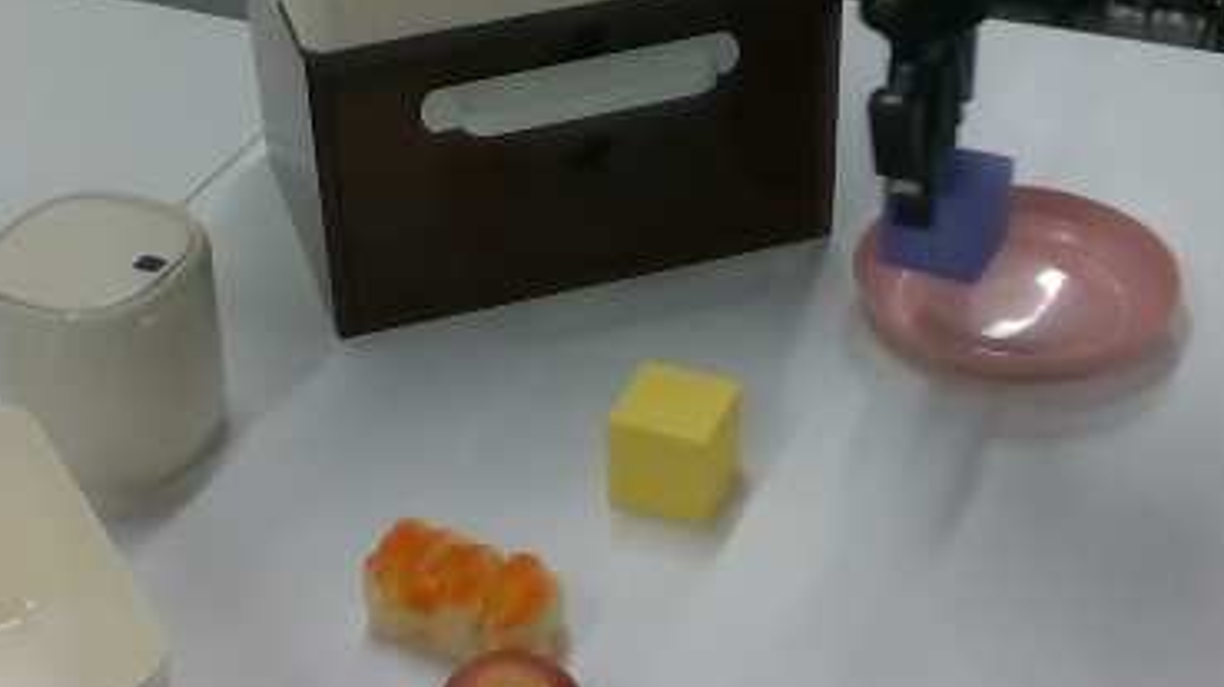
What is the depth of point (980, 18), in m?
1.15
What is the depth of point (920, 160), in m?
1.17
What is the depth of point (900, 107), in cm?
113.9
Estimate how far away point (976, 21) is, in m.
1.15
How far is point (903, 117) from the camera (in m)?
1.14
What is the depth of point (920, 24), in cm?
114.2
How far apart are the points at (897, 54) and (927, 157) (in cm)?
6.8
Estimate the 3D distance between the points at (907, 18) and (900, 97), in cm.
4.5
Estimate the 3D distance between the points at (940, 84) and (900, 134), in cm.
4.5
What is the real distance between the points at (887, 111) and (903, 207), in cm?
8.2
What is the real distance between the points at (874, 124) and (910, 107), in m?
0.03
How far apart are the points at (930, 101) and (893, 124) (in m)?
0.04
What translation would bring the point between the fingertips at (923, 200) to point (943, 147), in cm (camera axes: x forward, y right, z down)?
0.7, 1.4, -3.3
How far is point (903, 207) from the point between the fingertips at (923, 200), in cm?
4.3
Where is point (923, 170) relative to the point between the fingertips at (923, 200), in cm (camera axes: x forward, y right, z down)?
-5.5, -1.4, -1.7
